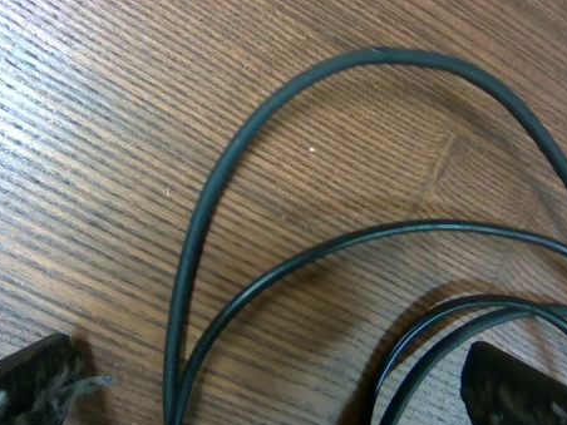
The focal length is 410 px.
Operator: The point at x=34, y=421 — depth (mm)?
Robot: 80 mm
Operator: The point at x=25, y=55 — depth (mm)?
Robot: 98 mm
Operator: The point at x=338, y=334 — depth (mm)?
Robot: 116 mm
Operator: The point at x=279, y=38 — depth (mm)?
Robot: 115 mm
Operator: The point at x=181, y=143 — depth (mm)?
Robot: 107 mm
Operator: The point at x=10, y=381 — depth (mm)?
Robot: 71 mm
